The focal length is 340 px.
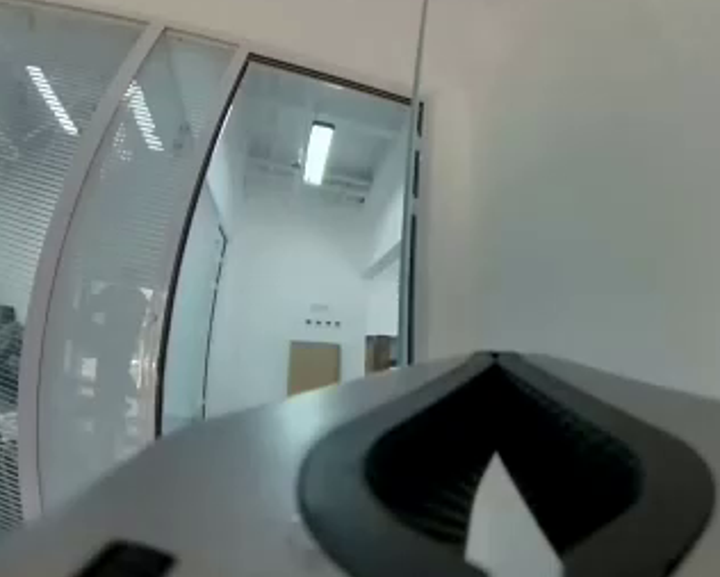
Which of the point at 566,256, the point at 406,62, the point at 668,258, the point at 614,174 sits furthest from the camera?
the point at 406,62

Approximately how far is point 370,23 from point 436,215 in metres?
1.193

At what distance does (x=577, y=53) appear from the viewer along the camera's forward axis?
86.3 cm

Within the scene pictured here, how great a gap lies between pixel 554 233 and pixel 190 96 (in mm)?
1568

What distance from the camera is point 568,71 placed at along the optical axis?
35.87 inches

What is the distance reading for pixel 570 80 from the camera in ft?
2.946

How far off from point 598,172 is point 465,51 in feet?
4.943

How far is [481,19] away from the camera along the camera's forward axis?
1766mm

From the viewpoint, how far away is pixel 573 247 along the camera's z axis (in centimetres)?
88.5

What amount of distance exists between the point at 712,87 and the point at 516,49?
1.154 metres

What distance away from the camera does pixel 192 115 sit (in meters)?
1.376

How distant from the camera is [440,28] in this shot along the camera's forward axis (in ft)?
5.712

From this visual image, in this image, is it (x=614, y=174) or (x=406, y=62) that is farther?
(x=406, y=62)

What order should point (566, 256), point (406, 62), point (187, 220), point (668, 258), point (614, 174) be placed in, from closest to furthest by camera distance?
point (668, 258)
point (614, 174)
point (566, 256)
point (187, 220)
point (406, 62)

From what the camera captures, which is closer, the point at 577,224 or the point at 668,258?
the point at 668,258

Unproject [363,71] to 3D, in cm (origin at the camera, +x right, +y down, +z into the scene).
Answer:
(-5.1, -106.7, 155.8)

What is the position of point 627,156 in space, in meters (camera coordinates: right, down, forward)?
(0.702, -0.330, 0.677)

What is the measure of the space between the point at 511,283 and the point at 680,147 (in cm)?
75.7

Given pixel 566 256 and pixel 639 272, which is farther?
pixel 566 256

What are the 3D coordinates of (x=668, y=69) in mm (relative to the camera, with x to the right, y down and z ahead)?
(767, -543, 510)

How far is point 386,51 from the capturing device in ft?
5.280

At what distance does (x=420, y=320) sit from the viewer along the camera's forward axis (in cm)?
143.6

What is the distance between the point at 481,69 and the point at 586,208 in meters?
1.282
